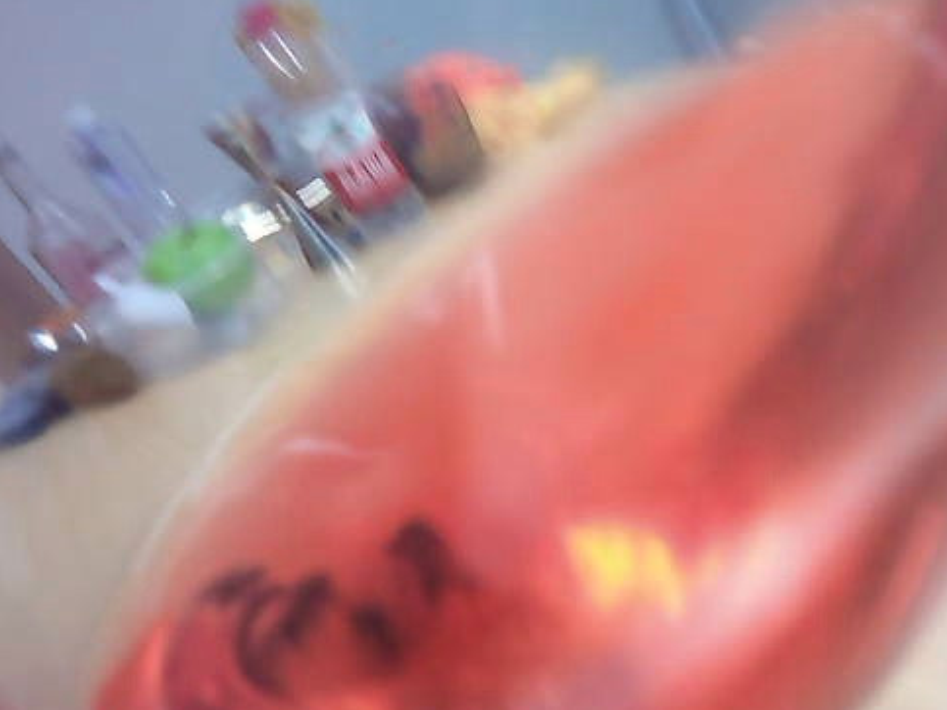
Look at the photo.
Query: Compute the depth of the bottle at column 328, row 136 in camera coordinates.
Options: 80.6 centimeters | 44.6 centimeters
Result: 80.6 centimeters
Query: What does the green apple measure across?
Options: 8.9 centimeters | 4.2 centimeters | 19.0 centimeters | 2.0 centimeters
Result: 8.9 centimeters
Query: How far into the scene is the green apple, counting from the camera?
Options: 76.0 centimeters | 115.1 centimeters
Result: 76.0 centimeters
